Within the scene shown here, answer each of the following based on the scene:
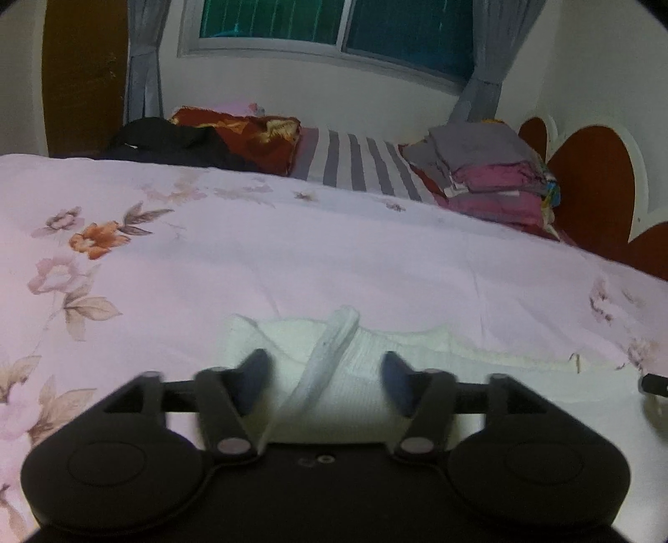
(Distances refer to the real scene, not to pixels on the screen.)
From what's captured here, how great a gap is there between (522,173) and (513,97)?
2.569ft

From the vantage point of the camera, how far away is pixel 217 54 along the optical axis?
128.1cm

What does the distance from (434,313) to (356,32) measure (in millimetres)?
1721

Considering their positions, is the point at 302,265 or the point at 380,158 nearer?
the point at 302,265

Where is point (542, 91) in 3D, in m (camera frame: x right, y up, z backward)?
(1.298, 1.153, -1.256)

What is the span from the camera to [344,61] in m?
1.358

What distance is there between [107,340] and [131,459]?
0.140 meters

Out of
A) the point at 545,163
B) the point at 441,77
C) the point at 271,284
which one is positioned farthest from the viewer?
the point at 441,77

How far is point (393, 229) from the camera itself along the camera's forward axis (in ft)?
0.983

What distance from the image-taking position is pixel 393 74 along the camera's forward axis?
54.98 inches

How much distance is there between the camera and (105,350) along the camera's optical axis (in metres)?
0.146

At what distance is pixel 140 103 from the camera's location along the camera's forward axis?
1.245m

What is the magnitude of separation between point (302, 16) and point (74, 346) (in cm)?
180.9

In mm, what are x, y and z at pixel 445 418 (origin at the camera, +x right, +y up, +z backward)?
(31, -36, -72)

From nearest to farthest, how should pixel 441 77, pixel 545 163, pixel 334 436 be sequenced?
1. pixel 334 436
2. pixel 545 163
3. pixel 441 77

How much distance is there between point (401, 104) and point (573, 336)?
1.640 metres

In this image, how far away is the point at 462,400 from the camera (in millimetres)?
89

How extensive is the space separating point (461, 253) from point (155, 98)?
1.799 m

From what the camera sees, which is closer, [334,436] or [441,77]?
[334,436]

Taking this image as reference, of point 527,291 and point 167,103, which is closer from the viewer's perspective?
point 527,291

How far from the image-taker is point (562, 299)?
0.911 ft

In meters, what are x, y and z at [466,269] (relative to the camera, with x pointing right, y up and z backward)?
(0.132, 0.012, -0.274)

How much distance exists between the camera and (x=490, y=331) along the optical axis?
0.220 m
